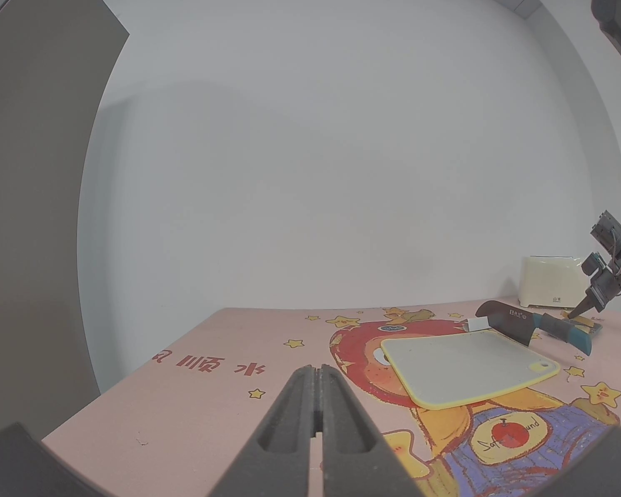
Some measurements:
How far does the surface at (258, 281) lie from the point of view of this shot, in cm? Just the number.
61.5
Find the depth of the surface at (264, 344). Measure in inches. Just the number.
14.7
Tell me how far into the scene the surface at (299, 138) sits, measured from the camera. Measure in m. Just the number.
0.624
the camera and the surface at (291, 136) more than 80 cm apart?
no
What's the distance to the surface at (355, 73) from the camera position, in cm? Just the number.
63.0
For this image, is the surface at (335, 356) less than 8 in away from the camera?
no
